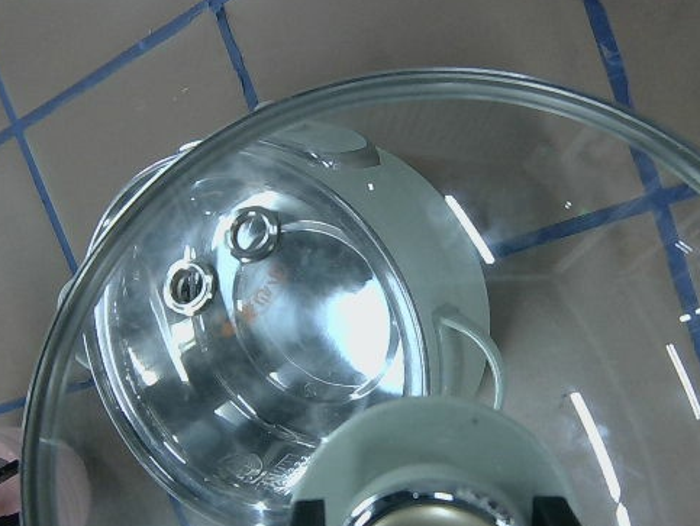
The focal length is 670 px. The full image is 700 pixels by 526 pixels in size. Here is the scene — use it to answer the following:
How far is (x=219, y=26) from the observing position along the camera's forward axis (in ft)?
1.658

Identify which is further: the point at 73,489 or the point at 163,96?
the point at 73,489

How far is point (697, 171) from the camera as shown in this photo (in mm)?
186

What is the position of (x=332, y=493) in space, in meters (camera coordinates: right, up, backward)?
(-0.004, -0.054, -0.154)

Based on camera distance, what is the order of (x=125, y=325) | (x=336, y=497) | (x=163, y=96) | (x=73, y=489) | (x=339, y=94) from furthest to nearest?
(x=73, y=489), (x=163, y=96), (x=125, y=325), (x=339, y=94), (x=336, y=497)

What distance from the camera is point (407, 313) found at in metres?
0.341

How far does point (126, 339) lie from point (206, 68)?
22.5 cm

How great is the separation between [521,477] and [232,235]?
10.58 inches

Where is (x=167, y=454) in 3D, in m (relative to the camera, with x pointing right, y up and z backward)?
(-0.111, -0.116, -0.408)

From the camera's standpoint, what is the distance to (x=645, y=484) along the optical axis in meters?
0.432

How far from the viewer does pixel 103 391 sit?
40.8cm

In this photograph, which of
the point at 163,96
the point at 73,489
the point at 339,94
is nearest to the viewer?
the point at 339,94

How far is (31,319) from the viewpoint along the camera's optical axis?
67.1 cm

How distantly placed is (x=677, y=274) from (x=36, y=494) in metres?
0.356

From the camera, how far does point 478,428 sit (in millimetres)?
161

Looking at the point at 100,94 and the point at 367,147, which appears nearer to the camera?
the point at 367,147

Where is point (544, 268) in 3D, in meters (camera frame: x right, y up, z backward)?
(0.127, -0.004, -0.433)

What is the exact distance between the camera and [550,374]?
44.6 centimetres

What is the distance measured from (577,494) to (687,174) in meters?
0.331

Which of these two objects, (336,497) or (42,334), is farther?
(42,334)

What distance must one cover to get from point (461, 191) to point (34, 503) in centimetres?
31.6

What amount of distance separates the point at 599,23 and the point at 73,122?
0.432 m

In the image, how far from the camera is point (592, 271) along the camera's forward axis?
1.379 ft
